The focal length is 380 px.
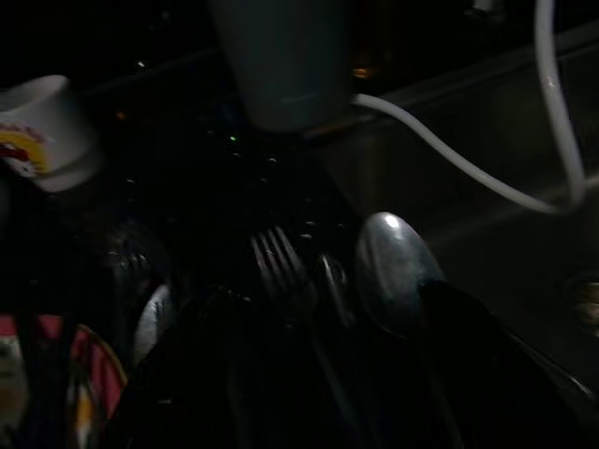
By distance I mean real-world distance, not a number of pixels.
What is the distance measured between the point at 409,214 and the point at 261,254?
0.27m

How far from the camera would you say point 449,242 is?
473 mm

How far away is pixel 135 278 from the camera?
23.1 cm

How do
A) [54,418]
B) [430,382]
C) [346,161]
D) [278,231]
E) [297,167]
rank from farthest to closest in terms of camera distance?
[346,161] → [297,167] → [278,231] → [54,418] → [430,382]

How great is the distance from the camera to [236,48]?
301 mm

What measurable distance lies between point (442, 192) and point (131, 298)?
1.165ft

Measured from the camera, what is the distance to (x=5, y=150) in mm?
316

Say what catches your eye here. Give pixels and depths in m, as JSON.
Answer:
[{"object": "fork", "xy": [281, 267], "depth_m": 0.226}, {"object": "spoon", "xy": [393, 267], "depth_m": 0.185}]

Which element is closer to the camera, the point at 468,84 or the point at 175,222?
the point at 175,222

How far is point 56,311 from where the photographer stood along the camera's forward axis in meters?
0.22

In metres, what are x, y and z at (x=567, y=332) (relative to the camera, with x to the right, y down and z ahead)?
(0.274, 0.112, 0.390)

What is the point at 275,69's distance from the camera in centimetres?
30.7

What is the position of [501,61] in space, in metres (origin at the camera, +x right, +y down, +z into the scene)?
(0.212, -0.176, 0.403)

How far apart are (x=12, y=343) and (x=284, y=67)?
10.17 inches

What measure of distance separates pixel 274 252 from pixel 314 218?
0.04 m

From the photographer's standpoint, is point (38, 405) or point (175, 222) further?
point (175, 222)

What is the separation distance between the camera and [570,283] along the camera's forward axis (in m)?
0.42

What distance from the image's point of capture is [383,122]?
38.4cm
